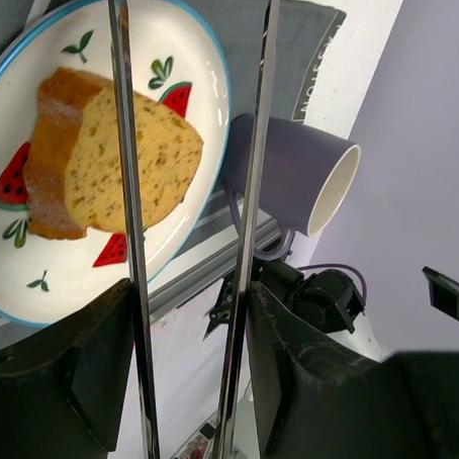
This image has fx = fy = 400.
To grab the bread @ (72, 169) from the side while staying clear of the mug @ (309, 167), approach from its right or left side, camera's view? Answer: Left.
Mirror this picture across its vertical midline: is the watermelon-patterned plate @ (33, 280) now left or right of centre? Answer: Right.
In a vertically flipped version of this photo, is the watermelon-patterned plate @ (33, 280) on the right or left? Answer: Left.
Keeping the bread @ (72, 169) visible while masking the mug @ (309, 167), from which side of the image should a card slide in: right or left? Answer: Right.
